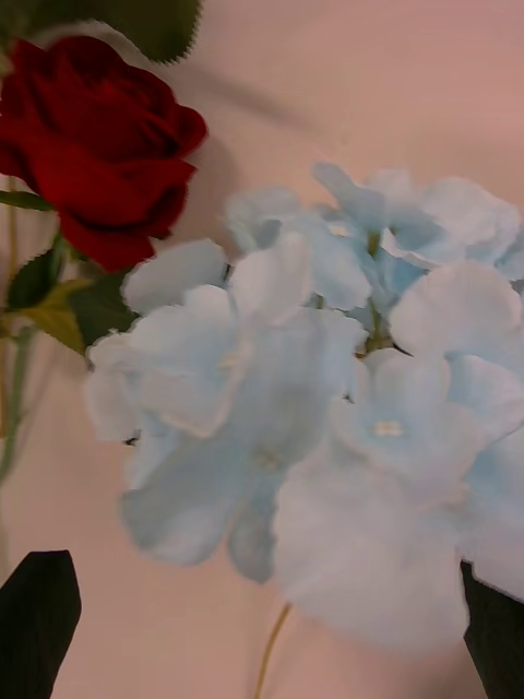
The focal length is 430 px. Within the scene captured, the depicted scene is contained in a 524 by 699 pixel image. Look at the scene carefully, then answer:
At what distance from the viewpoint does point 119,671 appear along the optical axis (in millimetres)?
267

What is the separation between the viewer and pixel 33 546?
0.281m

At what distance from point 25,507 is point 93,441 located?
0.080 m

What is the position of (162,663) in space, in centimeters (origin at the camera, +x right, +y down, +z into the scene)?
(-5.6, 18.7, 25.4)

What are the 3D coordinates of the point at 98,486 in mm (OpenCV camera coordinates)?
(-94, 81, 254)

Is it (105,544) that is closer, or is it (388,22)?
(388,22)

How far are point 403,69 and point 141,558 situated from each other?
278 mm

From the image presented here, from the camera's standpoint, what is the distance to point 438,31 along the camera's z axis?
6.50 inches

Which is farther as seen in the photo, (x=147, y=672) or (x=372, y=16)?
(x=147, y=672)

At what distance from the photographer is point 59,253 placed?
22.8 centimetres

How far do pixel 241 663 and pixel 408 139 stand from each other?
27.4 cm

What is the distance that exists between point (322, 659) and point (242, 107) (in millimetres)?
272

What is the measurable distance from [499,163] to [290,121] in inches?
3.44

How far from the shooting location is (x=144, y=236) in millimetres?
198

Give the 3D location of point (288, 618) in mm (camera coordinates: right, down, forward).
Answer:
(17, 138, 219)

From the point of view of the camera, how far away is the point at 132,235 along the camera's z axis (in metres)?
0.195

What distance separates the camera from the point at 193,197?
8.29 inches

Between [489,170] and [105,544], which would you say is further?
[105,544]

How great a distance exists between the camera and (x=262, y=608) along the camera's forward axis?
0.224 metres

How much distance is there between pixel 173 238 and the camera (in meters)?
0.217
